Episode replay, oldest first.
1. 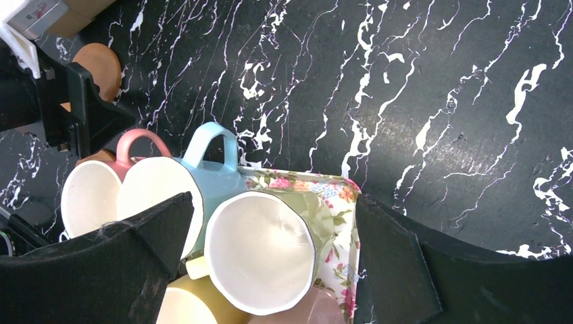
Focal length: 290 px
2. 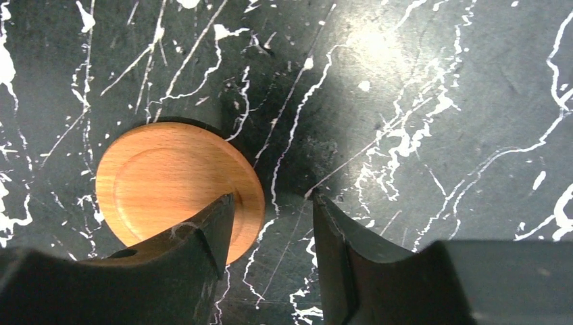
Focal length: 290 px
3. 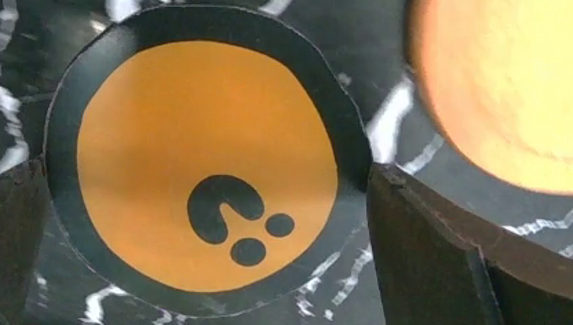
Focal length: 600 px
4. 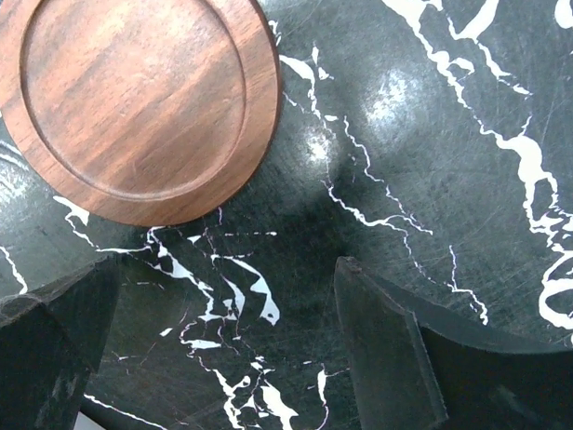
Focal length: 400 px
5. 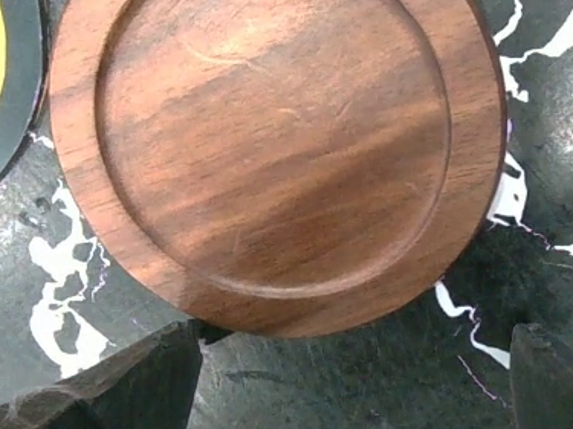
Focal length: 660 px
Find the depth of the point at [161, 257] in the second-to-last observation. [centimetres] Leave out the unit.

15.1

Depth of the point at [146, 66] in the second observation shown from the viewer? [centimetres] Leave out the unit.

13.1

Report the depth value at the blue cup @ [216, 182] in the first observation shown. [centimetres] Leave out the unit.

23.9

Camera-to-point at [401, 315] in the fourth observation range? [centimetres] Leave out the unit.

9.1

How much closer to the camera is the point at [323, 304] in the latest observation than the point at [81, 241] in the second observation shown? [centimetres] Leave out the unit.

3.7

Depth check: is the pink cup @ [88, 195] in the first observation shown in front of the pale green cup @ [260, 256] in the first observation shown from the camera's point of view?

No.

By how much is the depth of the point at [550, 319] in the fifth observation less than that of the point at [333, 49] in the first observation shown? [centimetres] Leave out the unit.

15.1

